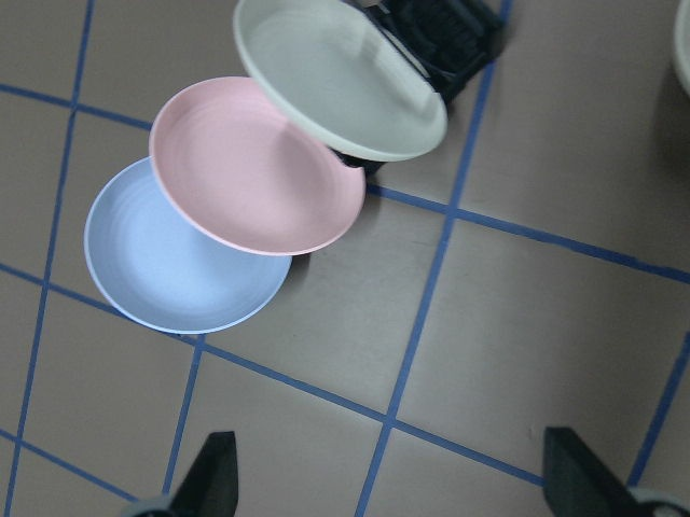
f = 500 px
The blue plate located at (180, 282), left or right of the fingertips, and how much? Round it.
=> Roughly 20 cm left.
How far ahead, along the approach direction, is the blue plate located at (180, 282) from the gripper fingers? Round it.
=> 38 cm along the approach axis.
